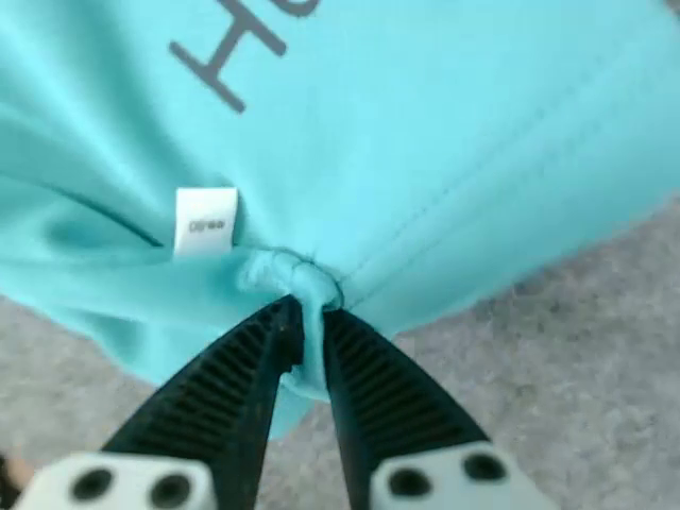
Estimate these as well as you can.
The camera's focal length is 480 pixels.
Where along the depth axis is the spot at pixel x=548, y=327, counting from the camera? 13.4 centimetres
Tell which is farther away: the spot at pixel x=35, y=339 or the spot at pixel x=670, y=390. the spot at pixel x=35, y=339
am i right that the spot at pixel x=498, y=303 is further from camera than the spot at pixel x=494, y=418 no
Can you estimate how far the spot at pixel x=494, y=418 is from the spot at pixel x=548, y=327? 3.9 centimetres
